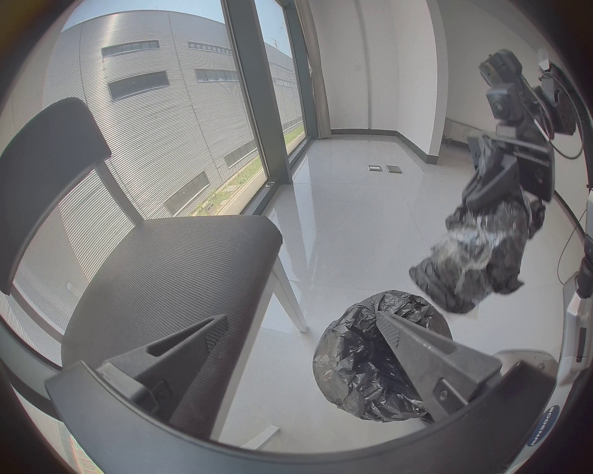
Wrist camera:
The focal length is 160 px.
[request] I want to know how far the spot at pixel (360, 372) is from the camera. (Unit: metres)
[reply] 0.202 m
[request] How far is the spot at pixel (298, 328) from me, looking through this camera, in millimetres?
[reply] 448 mm
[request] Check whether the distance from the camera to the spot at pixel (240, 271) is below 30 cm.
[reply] yes
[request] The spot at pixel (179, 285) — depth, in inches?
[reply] 5.2 in
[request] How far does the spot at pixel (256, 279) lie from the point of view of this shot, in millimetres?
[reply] 136 mm
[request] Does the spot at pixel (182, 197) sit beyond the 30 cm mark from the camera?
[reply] yes
